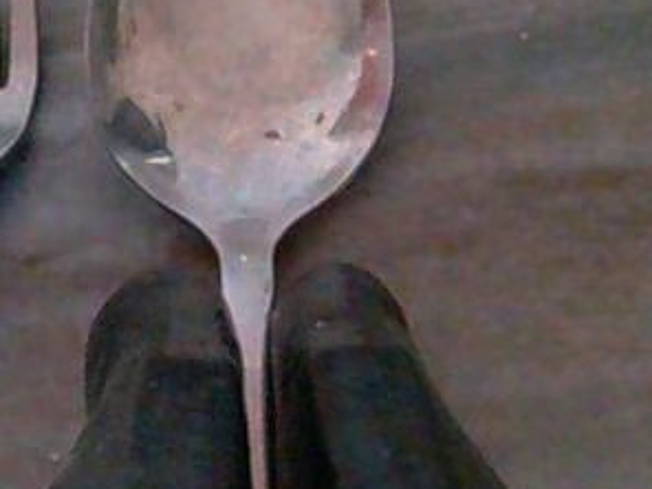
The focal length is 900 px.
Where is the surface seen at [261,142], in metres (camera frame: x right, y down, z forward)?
(-0.009, -0.014, 0.119)

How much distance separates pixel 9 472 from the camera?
0.298 feet

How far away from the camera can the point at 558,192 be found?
0.351ft

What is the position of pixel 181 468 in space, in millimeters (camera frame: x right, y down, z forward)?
(-11, 17, 64)

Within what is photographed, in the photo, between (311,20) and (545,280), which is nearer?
(545,280)

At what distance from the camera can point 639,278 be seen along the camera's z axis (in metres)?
0.101

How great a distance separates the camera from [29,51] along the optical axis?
0.120 m

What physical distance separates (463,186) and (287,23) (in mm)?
35

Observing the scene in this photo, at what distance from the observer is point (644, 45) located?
11.7cm

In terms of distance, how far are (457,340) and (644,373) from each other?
0.018 m

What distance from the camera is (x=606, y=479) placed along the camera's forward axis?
88 millimetres

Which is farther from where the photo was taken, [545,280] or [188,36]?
[188,36]

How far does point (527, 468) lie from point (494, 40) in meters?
0.056

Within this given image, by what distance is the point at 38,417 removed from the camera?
3.72 inches

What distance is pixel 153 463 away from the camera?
64 mm

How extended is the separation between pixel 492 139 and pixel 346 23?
0.091ft
